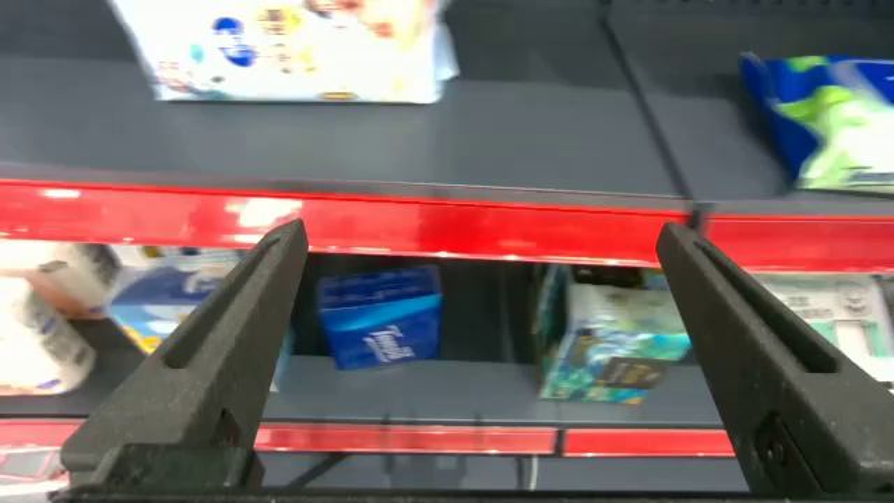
the blue box width estimate (mm) ... 144
which nearer the white pack or the blue box ... white pack
d(the white pack, the blue box) (mm) ... 326
